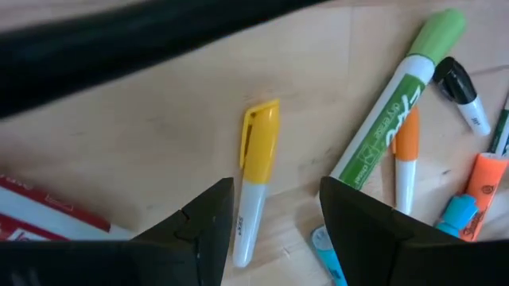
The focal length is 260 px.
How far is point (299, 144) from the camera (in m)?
0.131
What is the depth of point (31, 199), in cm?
8.4
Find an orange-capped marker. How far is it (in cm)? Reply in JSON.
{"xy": [406, 143], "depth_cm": 15.4}
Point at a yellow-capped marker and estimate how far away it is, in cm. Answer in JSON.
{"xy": [260, 128], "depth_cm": 11.1}
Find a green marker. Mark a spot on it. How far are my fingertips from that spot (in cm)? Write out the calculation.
Where the fingertips would meet: at (280, 190), depth ≈ 11.0 cm
Green marker: at (442, 30), depth ≈ 12.7 cm
Ahead = object depth − fingertip depth = 12.7 − 11.0 = 1.7 cm
Right of the fingertips ≈ 8.3 cm
Down from the fingertips ≈ -7.7 cm
Straight-line distance = √(ahead² + right² + down²) = √(1.7² + 8.3² + (-7.7)²) = 11.4 cm
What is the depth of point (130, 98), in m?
0.092
